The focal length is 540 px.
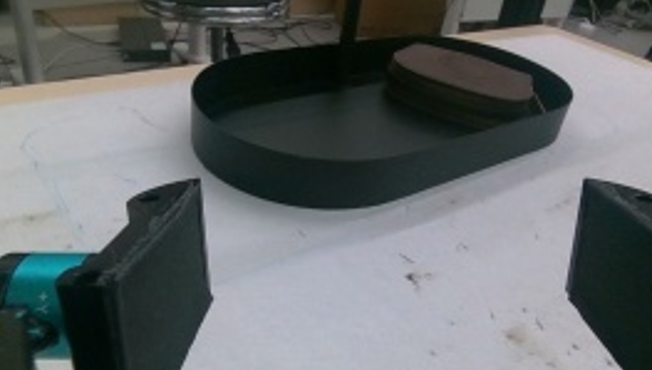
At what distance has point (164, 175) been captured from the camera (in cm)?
29.5

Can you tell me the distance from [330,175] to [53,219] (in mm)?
133

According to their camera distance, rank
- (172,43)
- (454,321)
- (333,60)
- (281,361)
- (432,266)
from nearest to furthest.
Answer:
(281,361) < (454,321) < (432,266) < (333,60) < (172,43)

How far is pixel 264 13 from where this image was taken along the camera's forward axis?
112.8cm

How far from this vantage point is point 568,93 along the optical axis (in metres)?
0.403

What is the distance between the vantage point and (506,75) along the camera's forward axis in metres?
0.424

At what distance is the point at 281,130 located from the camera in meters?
0.356

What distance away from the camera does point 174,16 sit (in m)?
1.085

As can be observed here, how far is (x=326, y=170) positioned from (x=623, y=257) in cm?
19.2

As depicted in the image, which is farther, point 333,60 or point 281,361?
point 333,60

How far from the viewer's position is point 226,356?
19.7 cm

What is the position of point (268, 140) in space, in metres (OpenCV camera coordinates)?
(-0.036, -0.028, 0.344)

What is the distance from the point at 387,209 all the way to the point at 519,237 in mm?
72

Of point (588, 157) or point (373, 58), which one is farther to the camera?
point (373, 58)

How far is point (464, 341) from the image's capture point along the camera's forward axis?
21.6 centimetres

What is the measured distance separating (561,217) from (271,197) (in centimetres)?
16.7

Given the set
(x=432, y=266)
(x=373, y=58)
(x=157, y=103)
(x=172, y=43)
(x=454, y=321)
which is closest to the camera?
(x=454, y=321)

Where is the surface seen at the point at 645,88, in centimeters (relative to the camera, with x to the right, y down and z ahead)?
(32.2, -9.7, 53.3)

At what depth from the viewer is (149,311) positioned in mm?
79

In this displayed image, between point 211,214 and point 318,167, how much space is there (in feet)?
0.191

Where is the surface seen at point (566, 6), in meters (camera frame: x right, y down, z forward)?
(1.121, -0.830, 2.498)

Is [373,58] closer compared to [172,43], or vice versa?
[373,58]
